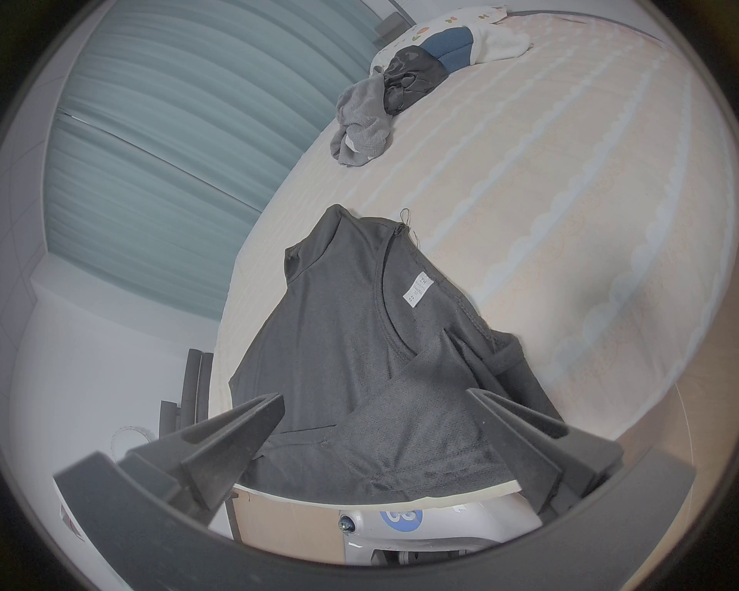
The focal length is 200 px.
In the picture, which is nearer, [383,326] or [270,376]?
[383,326]

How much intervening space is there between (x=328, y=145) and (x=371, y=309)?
0.80 meters

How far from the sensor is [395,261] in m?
0.21

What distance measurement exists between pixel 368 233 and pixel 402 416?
21.2 centimetres

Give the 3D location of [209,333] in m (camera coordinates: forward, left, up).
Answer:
(2.010, 1.946, -0.460)

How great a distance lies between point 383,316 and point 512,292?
119 millimetres

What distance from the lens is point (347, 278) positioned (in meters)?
0.26

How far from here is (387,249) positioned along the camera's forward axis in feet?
0.75

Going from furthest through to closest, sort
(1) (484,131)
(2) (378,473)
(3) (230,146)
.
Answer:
(3) (230,146)
(1) (484,131)
(2) (378,473)

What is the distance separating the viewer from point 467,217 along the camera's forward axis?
175 mm

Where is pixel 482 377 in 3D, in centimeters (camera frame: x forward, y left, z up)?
(11.9, -7.7, -5.5)

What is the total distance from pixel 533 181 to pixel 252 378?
56.8 centimetres

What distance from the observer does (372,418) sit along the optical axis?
6.59 inches

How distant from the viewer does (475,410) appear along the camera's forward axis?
78 millimetres

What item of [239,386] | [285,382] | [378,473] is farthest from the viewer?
[239,386]

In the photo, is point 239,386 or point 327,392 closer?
point 327,392

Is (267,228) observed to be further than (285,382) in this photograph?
Yes

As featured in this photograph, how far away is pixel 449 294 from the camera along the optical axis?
15.9 centimetres

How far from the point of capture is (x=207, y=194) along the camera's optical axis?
47.84 inches

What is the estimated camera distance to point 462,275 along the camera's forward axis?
0.16 m

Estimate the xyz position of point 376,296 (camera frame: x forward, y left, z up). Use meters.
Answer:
(0.216, -0.008, -0.001)

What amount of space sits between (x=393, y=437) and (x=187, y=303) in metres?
2.76

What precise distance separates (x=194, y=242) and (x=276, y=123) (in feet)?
4.14
